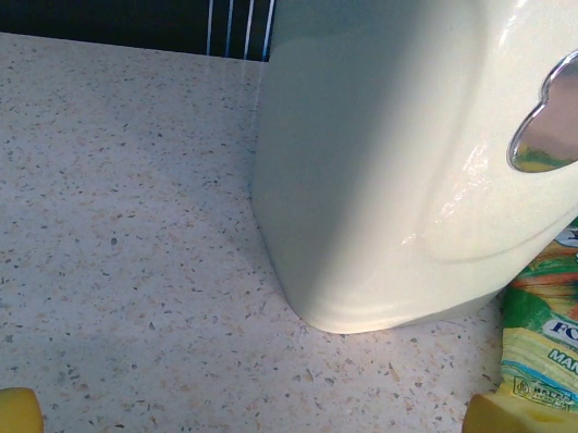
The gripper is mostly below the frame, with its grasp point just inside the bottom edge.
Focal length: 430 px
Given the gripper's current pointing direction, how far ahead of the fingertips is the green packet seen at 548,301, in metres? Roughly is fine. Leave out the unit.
0.10
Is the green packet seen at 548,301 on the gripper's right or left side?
right
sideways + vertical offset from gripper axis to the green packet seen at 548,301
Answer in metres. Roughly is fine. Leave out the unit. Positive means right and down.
[0.14, 0.04]
